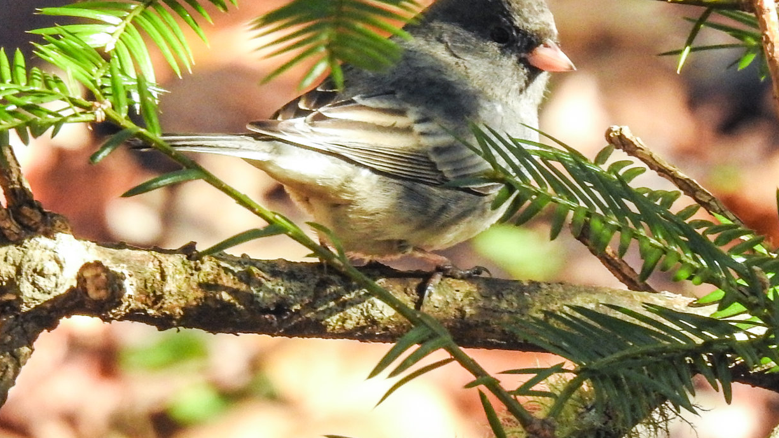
the dark-eyed junco breadth: 2.6 in
